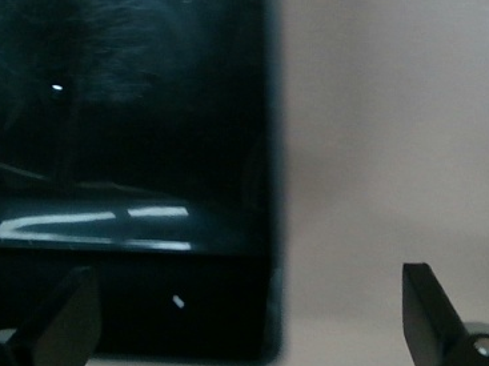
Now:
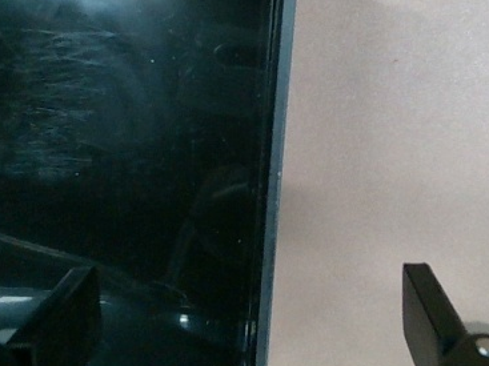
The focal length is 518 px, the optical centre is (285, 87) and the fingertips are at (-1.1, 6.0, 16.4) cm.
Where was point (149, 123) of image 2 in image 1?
[191, 50]
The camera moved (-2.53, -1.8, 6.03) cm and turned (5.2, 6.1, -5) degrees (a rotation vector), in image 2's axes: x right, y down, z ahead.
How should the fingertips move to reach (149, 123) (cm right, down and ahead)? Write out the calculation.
In image 1: (191, 50)
Lens distortion: small
Without the rotation = (191, 50) rotated by (-5.2, -6.1, 5) degrees = (135, 86)
Disparity in y = 86 - 123 = -37 px
Pixels from centre = 86 - 87 = -1 px
Depth = (focal length * move down - pixels from centre * move ahead) / disparity = (518 * (-1.8) - (-1) * 6.03) / (-37) = (-932.4 - (-6.03)) / (-37) = -926.37 / (-37) = 25.0 cm
Right of the camera = (x - centre x) * depth / focal length = (149 - 285) * 25.0 / 518 = -6.6 cm
Down from the camera = (y - centre y) * depth / focal length = (123 - 87) * 25.0 / 518 = 1.7 cm
Offset = (right, down, depth) - fingertips = (-6.6, 1.7, 25.0) - (-1.1, 6.0, 16.4) = (-5.5, -4.3, 8.6) cm
Between the fingers? no
